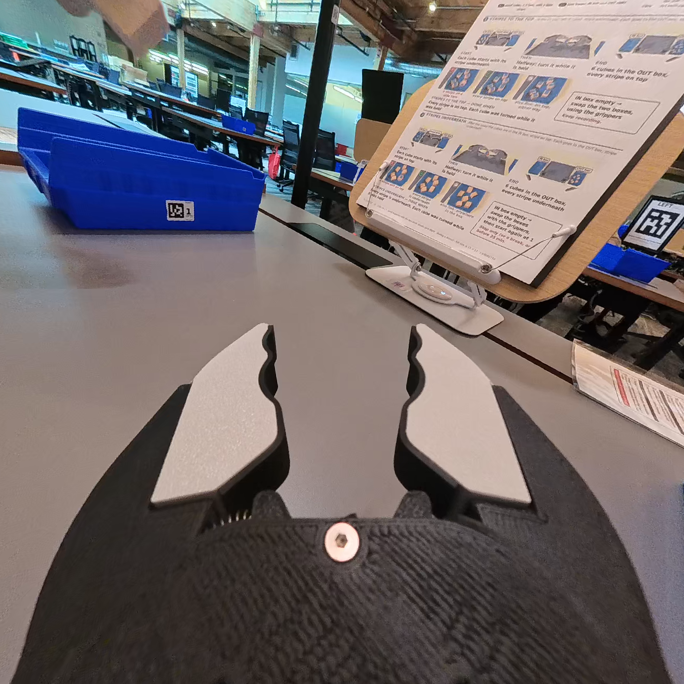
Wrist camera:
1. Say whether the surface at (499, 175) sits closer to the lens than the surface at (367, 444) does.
No.
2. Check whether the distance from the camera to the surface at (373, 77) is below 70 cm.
No.
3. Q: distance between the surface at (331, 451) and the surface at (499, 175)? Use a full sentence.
The straight-line distance between the surface at (331, 451) and the surface at (499, 175) is 38.2 cm.
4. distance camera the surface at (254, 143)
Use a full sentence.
The distance from the camera to the surface at (254, 143) is 321.2 cm.
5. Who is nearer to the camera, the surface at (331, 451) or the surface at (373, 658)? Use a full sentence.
Between the surface at (331, 451) and the surface at (373, 658), the one that comes first in depth is the surface at (373, 658).
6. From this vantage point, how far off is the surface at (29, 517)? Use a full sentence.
The camera is separated from the surface at (29, 517) by 13.3 cm.
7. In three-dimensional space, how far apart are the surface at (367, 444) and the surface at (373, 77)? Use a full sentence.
Measured in 3D, the distance from the surface at (367, 444) to the surface at (373, 77) is 211.8 cm.
